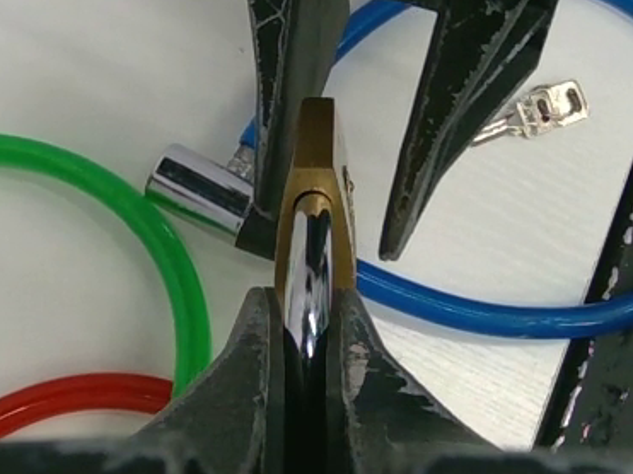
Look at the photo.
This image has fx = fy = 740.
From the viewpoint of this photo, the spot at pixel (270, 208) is 21.0 cm away.
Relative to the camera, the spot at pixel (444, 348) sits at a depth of 28.2 cm.
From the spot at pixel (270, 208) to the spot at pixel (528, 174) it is 14.4 cm.
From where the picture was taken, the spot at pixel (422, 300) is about 27.2 cm away.
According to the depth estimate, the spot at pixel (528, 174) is 30.9 cm from the camera.
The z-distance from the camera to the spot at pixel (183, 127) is 29.8 cm.
